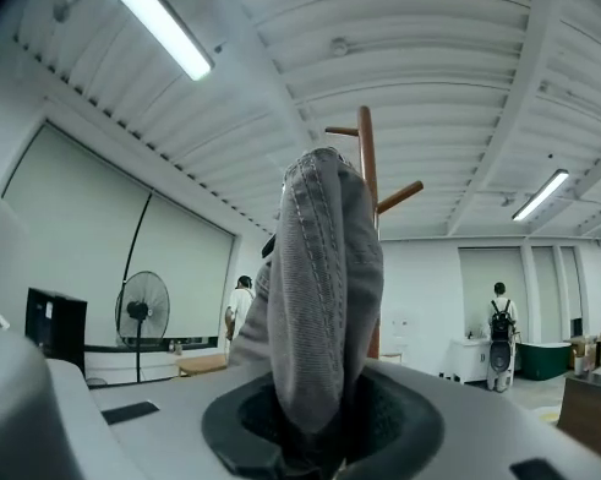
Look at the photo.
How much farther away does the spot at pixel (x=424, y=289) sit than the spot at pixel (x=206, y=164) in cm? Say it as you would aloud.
fifty centimetres

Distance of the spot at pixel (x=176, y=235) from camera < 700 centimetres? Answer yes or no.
yes

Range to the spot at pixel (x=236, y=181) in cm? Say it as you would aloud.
two hundred ninety-nine centimetres

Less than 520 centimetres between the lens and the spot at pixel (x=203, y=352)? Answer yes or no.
yes

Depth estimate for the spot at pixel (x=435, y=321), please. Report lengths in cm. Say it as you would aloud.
two hundred eighty-two centimetres

